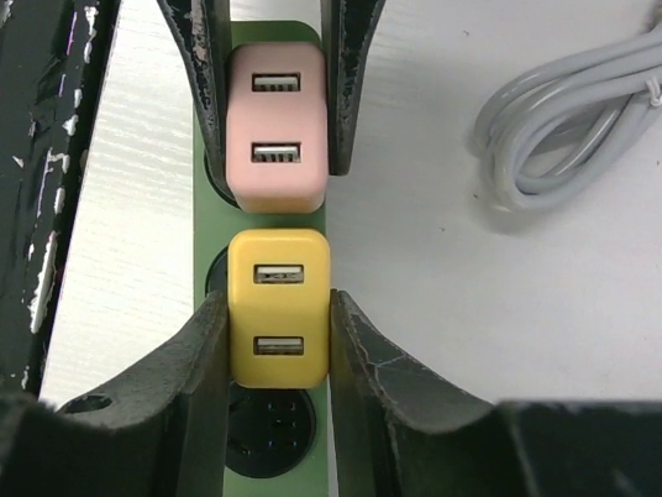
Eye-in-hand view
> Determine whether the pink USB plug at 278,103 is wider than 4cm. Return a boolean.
false
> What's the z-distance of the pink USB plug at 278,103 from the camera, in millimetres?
It's roughly 133mm from the lens.
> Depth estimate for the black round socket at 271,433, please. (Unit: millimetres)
It's 183mm away.
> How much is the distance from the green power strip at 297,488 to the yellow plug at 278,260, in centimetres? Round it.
Just about 11cm.
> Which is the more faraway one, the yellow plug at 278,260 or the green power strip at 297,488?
Probably the green power strip.
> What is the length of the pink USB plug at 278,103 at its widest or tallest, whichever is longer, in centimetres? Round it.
Estimated 4cm.
